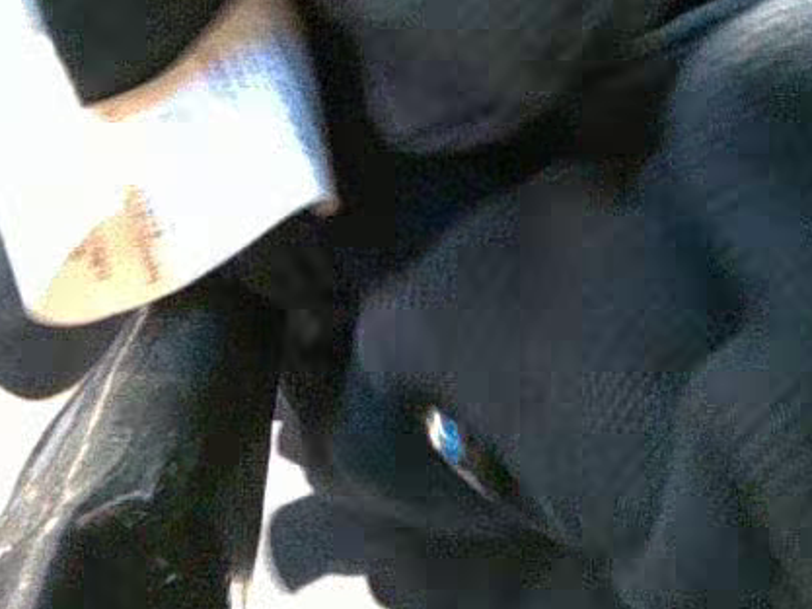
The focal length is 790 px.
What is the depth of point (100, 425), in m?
0.06
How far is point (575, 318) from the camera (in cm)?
6.3
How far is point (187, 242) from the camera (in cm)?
6.8
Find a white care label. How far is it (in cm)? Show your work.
Location: (143, 191)
Edge pixels: (126, 94), (215, 265)
Apparent size = √((215 − 126)² + (265 − 94)²) = 193 px
Actual size ≈ 1.6 cm
Distance = focal length × actual size / apparent size = 790 × 1.6 / 193 = 6.5 cm
